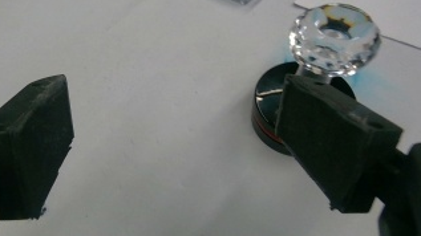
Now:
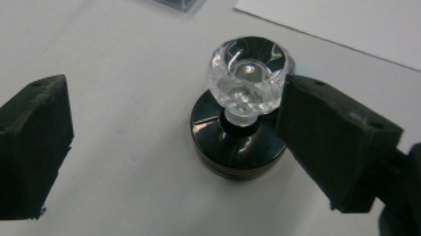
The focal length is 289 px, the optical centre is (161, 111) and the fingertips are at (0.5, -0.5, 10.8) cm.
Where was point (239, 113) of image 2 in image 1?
[319, 71]
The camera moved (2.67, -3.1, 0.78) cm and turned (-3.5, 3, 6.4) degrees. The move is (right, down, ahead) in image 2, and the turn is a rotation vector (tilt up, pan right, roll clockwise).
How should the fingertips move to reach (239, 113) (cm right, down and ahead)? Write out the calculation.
In image 1: (319, 71)
Lens distortion: small
With the camera's turn undone = (319, 71) rotated by (3.5, -3, -6.4) degrees = (295, 38)
Shift in y = 38 - 113 = -75 px
Pixels from centre = 38 - 111 = -73 px
Depth = (focal length · move down - pixels from centre · move ahead) / shift = (289 · (-3.1) - (-73) · 0.78) / (-75) = (-895.9 - (-56.94)) / (-75) = -838.96 / (-75) = 11.2 cm
Right of the camera = (x - centre x) · depth / focal length = (239 - 161) · 11.2 / 289 = 3.0 cm
Down from the camera = (y - centre y) · depth / focal length = (113 - 111) · 11.2 / 289 = 0.1 cm
From the fingertips = (right, down, depth) - fingertips = (3.0, 0.1, 11.2) - (0.5, -0.5, 10.8) = (2.5, 0.6, 0.4) cm
Between the fingers? maybe
